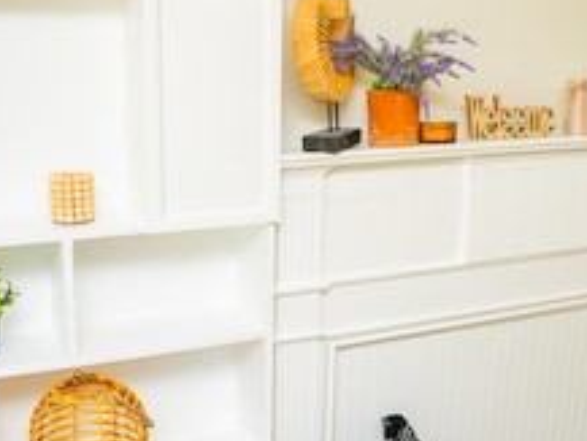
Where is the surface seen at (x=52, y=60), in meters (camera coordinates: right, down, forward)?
(-0.52, -0.34, 1.67)

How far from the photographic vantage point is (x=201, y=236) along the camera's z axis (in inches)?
75.2

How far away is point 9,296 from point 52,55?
0.52m

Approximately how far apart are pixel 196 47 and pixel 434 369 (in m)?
1.15

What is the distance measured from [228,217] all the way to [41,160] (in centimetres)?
43

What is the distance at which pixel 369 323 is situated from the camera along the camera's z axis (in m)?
2.04

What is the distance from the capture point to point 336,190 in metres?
1.91

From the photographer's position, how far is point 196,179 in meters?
1.65

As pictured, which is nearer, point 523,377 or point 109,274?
point 109,274

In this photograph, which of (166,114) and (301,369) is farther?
(301,369)

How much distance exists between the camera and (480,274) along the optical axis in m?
2.20

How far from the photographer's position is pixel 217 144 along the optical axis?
1.66 metres

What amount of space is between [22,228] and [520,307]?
143cm

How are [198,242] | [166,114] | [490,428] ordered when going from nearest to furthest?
[166,114] < [198,242] < [490,428]

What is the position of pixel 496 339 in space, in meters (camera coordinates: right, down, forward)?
(0.59, 0.35, 2.29)

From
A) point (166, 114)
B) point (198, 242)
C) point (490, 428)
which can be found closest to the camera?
point (166, 114)

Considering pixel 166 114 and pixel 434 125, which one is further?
pixel 434 125

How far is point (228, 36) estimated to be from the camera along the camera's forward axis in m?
1.62

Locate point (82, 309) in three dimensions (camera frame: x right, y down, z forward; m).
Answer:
(-0.50, 0.21, 1.81)

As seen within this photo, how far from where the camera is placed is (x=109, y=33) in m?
1.71

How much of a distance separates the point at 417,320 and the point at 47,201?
3.35 ft

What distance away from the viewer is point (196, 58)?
160 centimetres

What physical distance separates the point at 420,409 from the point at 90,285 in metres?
1.00
